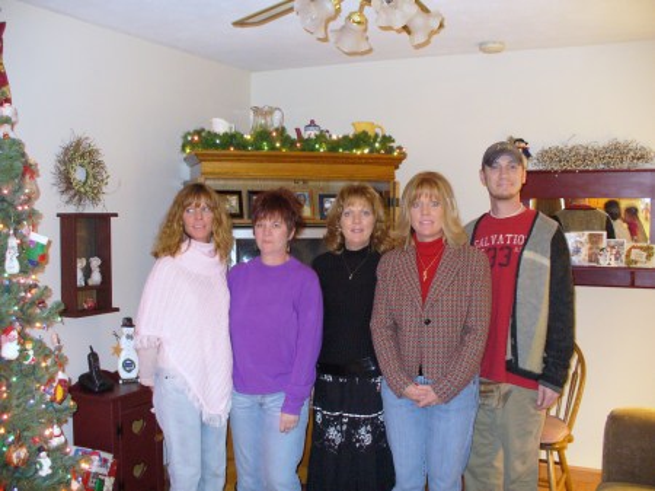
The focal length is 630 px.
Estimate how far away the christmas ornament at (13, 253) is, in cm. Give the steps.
Edges: (12, 231), (12, 274)
True size ≈ 14.3 cm
Apparent size = 274 - 231 = 43 px
Depth = focal length * true size / apparent size = 630 * 14.3 / 43 = 209.5 cm
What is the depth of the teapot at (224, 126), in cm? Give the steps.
Edges: (211, 125), (234, 125)
True size ≈ 14.0 cm
Apparent size = 234 - 211 = 23 px
Depth = focal length * true size / apparent size = 630 * 14.0 / 23 = 383.5 cm
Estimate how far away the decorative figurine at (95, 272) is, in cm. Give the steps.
Edges: (94, 256), (94, 285)
True size ≈ 15.2 cm
Apparent size = 285 - 256 = 29 px
Depth = focal length * true size / apparent size = 630 * 15.2 / 29 = 330.2 cm
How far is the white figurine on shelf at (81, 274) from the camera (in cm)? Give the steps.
Edges: (81, 257), (81, 287)
True size ≈ 14.9 cm
Apparent size = 287 - 257 = 30 px
Depth = focal length * true size / apparent size = 630 * 14.9 / 30 = 312.9 cm
